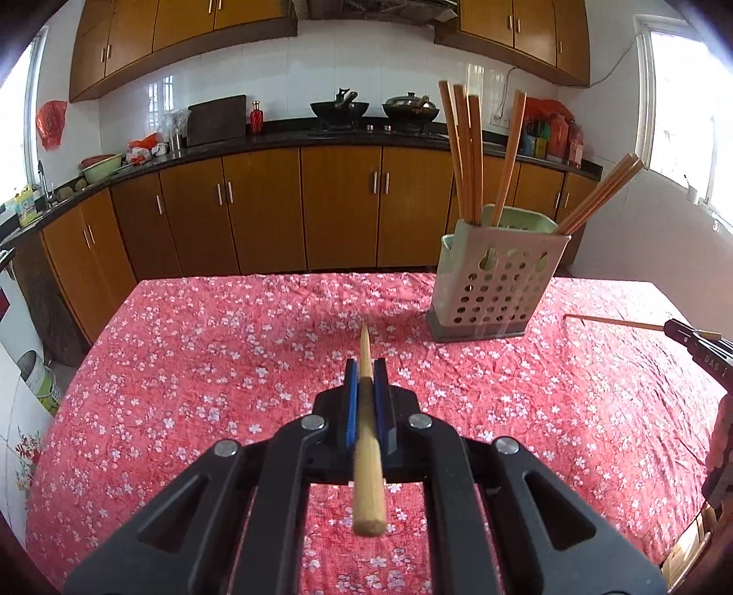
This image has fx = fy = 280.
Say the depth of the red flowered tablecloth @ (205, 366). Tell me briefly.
Depth: 26.3 cm.

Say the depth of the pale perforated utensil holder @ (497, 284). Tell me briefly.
Depth: 26.8 cm.

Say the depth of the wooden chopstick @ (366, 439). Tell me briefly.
Depth: 7.6 cm.

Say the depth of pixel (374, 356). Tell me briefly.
Depth: 29.4 cm.

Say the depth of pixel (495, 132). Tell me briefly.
Depth: 165.9 cm.

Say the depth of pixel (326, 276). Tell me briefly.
Depth: 41.2 cm.

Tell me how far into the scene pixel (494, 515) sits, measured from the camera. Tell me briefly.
Approximately 5.2 cm.

